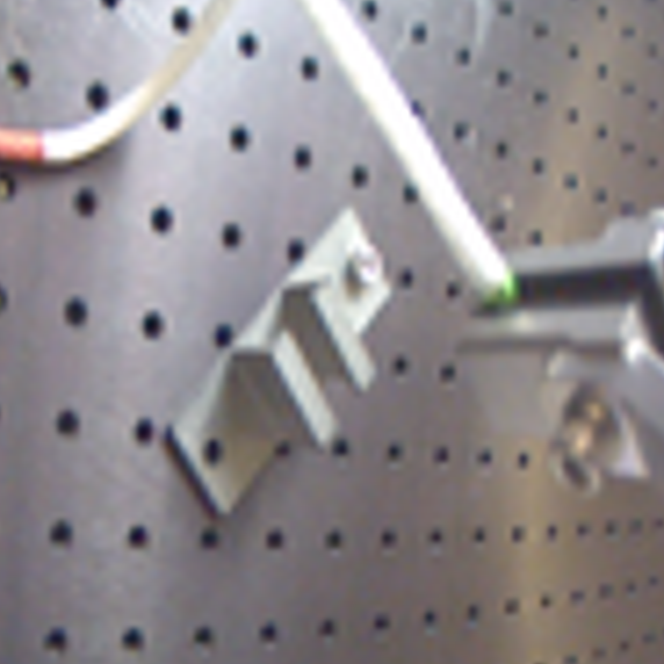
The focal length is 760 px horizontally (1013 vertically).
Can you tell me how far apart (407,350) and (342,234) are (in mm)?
47

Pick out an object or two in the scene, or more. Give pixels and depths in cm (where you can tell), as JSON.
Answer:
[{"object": "fixture", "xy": [277, 357], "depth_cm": 22.4}, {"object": "cable", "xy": [371, 104]}]

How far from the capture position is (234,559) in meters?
0.25

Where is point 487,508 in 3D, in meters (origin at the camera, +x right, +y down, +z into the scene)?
(0.067, 0.057, 0.319)

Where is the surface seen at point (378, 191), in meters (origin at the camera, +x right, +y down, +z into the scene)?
(0.018, -0.040, 0.283)

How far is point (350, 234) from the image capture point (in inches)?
10.64

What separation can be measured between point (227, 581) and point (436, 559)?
0.313ft

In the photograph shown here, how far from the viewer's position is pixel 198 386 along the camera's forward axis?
23.9cm

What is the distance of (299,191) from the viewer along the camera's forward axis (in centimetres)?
26.3

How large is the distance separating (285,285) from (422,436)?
8.0cm

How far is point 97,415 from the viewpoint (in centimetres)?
22.1

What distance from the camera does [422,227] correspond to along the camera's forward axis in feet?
0.97

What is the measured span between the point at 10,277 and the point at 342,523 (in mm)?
135

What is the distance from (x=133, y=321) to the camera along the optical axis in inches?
8.97

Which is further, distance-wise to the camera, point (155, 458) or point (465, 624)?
point (465, 624)

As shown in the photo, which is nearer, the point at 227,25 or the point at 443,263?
the point at 227,25

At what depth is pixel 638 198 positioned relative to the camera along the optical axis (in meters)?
0.39

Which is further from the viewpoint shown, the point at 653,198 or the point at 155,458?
the point at 653,198
